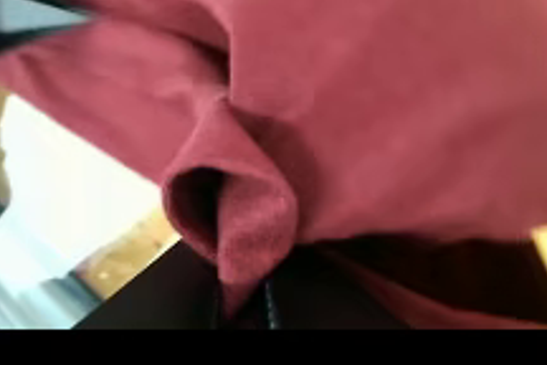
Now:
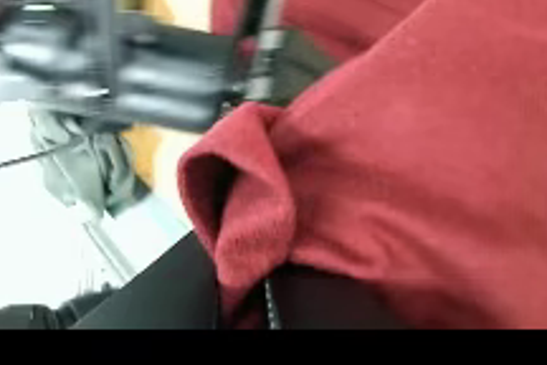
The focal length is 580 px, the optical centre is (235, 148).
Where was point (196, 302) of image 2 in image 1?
on the gripper
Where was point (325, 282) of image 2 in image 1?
on the gripper
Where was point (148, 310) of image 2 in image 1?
on the gripper
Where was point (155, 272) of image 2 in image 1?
on the gripper
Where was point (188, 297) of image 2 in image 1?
on the gripper
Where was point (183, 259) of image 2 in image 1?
on the gripper
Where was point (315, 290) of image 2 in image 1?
on the gripper
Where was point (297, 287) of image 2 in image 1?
on the gripper
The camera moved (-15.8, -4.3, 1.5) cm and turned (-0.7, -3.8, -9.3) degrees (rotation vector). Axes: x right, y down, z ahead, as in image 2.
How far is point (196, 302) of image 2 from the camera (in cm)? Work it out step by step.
In image 1: it moves with the camera, so can't triangulate
Depth by eye ≈ 13.2 cm
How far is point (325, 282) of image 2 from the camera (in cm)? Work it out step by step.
In image 1: it moves with the camera, so can't triangulate
Depth by eye ≈ 13.9 cm
